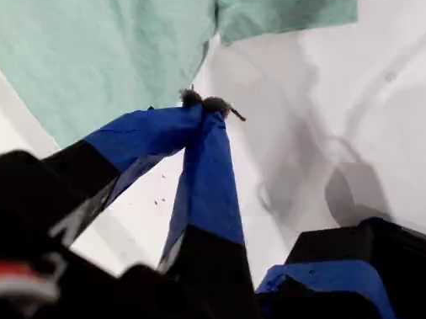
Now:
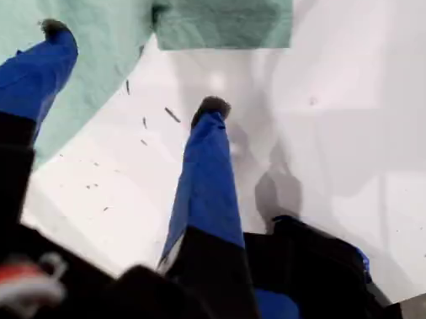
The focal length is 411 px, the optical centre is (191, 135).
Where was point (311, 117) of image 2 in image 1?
[388, 95]
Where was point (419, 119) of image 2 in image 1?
out of view
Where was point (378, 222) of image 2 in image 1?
out of view
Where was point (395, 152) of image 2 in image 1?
out of view
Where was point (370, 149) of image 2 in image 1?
out of view
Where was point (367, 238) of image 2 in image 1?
out of view
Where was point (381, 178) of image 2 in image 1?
out of view
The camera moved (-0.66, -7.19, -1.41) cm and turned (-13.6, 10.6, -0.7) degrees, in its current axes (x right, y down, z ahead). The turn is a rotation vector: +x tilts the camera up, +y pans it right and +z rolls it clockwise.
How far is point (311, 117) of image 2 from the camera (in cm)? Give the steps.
Same point in image 1: (388, 95)
Lens distortion: small
Corrected for the turn = (388, 95) rotated by (13.6, -10.6, 0.7) degrees = (309, 0)
Shift in y = 0 − 117 = -117 px
Pixels from centre = 0 − 135 = -135 px
Depth = (focal length × move down − pixels from centre × move ahead) / shift = (411 × (-7.19) − (-135) × (-1.41)) / (-117) = (-2955.09 − 190.35) / (-117) = -3145.44 / (-117) = 26.9 cm
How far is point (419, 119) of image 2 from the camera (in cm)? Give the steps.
Same point in image 1: out of view, so can't triangulate
Estimated depth ≈ 24.7 cm
